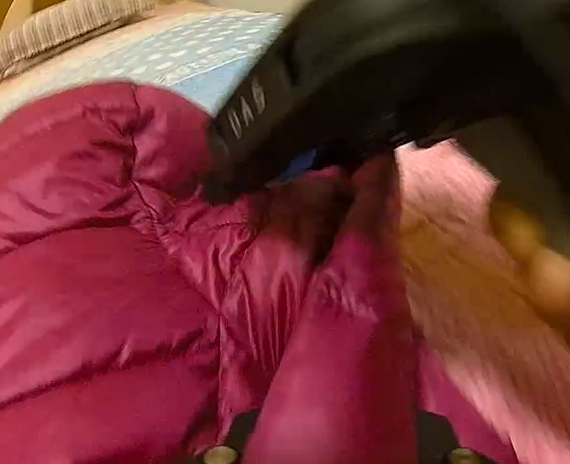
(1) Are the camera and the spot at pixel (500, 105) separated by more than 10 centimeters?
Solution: nope
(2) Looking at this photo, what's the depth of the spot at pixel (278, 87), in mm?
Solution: roughly 80 millimeters
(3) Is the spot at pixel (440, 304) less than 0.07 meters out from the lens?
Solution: nope
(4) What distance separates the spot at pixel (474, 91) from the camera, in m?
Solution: roughly 0.068 meters
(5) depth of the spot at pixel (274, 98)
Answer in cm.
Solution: roughly 8.2 centimeters
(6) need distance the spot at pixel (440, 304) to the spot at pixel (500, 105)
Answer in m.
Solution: roughly 0.133 meters
